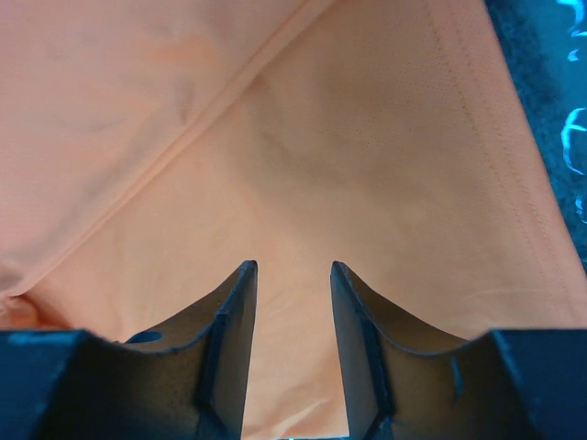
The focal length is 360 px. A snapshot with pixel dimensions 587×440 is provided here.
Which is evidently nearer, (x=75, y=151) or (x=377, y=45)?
(x=377, y=45)

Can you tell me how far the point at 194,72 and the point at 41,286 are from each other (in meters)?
0.232

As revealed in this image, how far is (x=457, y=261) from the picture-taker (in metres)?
0.181

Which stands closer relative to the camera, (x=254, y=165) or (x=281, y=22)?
(x=281, y=22)

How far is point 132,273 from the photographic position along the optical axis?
249 mm

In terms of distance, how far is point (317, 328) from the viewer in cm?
23.1

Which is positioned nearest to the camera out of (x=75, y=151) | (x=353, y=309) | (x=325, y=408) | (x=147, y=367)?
(x=147, y=367)

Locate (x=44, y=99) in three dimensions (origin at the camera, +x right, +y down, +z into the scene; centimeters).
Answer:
(-13.7, -6.7, 19.2)

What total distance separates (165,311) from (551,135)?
0.252m

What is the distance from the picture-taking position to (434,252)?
0.181 m

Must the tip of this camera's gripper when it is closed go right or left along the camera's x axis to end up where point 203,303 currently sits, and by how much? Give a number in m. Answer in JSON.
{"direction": "left", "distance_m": 0.024}

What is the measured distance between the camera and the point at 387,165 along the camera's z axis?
6.46 inches

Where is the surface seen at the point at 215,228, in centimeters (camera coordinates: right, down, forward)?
(-4.7, 0.3, 20.9)

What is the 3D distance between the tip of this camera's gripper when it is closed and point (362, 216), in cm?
5.3

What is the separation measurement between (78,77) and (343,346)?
0.181 metres

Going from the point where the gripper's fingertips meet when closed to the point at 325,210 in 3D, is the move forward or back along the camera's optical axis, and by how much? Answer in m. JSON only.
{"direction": "forward", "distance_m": 0.036}

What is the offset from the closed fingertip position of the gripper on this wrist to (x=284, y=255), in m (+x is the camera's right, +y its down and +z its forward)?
(-0.005, -0.001, 0.057)

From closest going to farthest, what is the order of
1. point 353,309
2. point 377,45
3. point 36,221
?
point 353,309 < point 377,45 < point 36,221

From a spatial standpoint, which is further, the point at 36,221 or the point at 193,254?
the point at 36,221

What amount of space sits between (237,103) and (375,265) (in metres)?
0.109

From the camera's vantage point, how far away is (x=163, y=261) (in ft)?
0.770

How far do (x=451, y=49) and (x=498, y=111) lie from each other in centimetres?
3.1

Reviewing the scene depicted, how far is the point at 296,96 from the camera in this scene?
158mm

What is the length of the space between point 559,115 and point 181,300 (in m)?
0.235

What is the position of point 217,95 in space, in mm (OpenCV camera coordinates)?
(-37, -60, 167)

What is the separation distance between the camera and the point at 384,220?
17.9 centimetres

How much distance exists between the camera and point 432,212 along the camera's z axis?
170 millimetres
